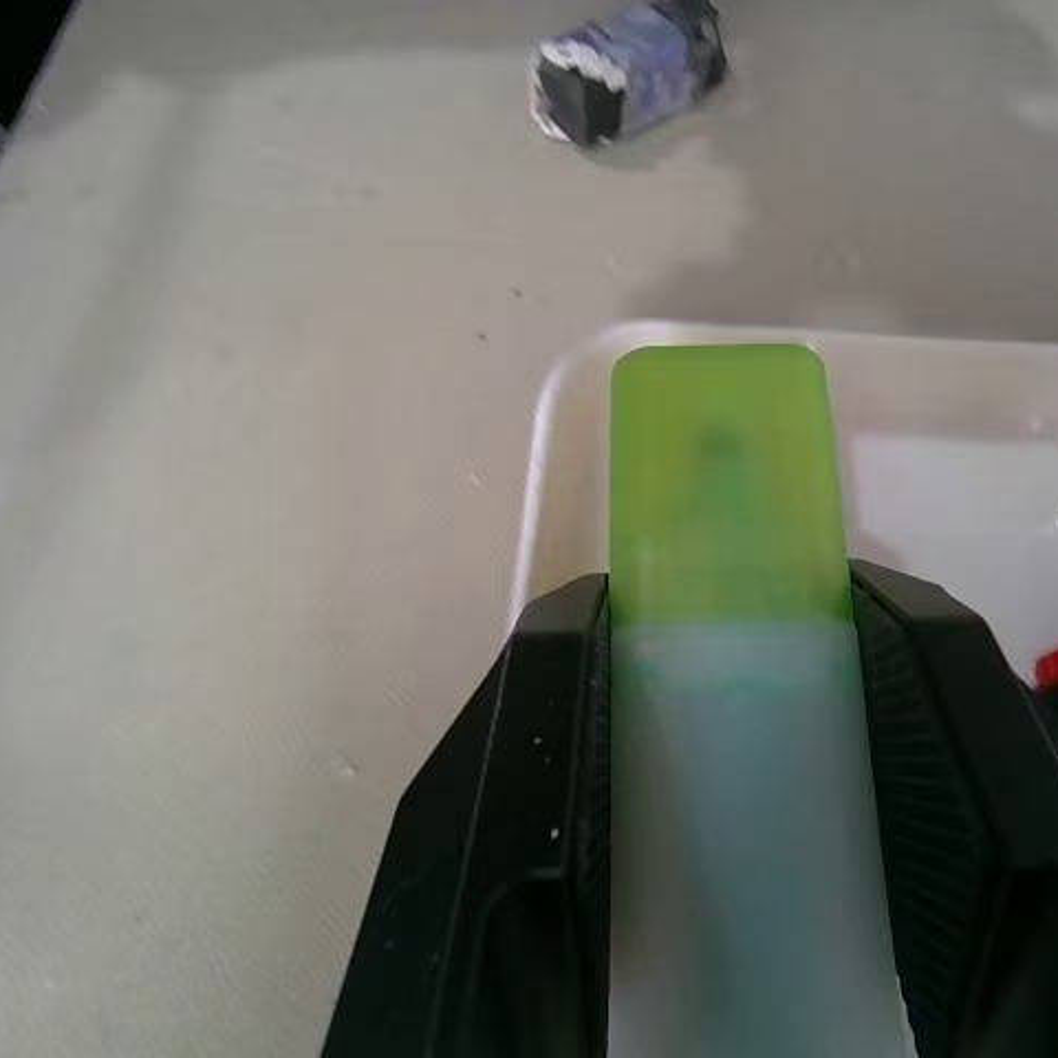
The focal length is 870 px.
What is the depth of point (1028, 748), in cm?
6.4
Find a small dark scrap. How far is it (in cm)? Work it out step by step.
Pixel: (624, 65)
Endpoints: (532, 110), (721, 37)
Size in the image = sqrt((721 - 532)**2 + (110 - 37)**2) = 203 px
Real size ~ 4.3 cm
Distance from the camera = focal length * real size / size in the image = 870 * 4.3 / 203 = 18.4 cm
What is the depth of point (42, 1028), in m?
0.11
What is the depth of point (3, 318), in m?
0.16
